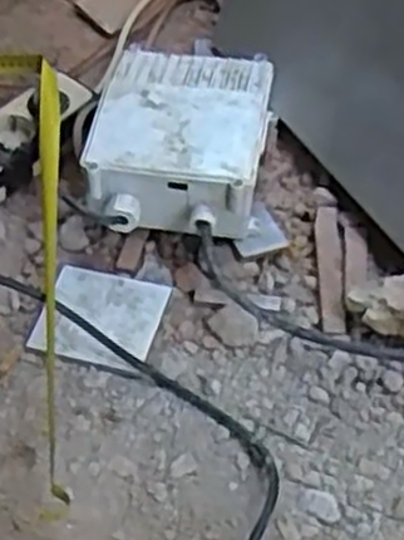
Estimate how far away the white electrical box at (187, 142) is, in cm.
74.1
